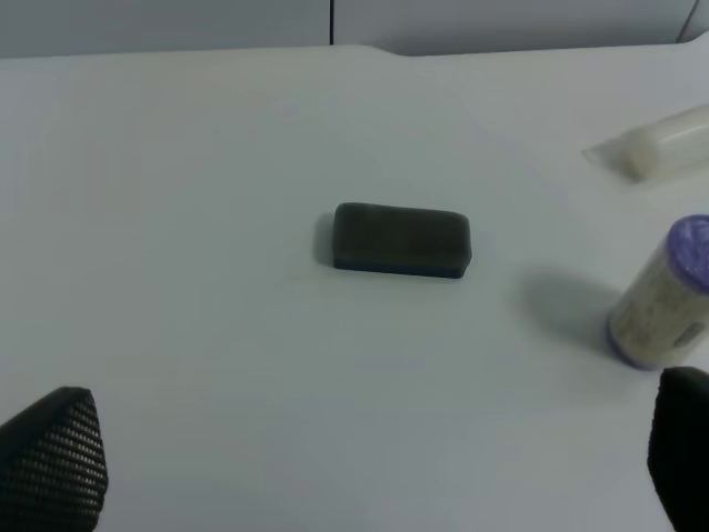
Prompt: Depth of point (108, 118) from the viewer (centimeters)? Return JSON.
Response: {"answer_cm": 62.0}

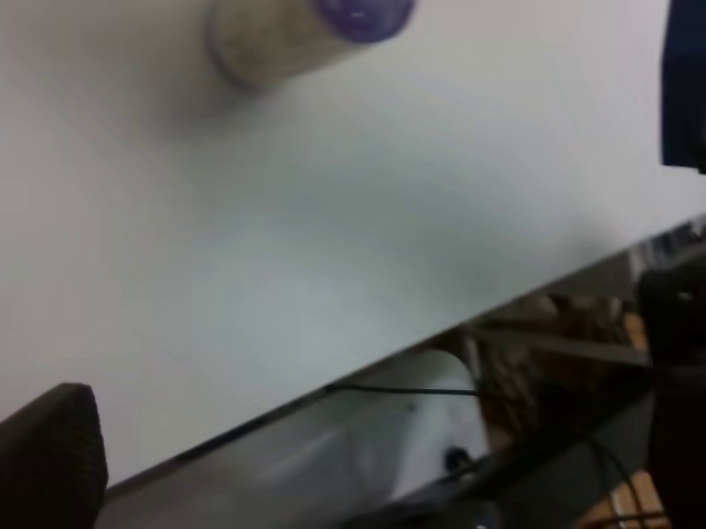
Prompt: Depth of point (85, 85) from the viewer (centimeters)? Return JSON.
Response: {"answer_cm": 34.6}

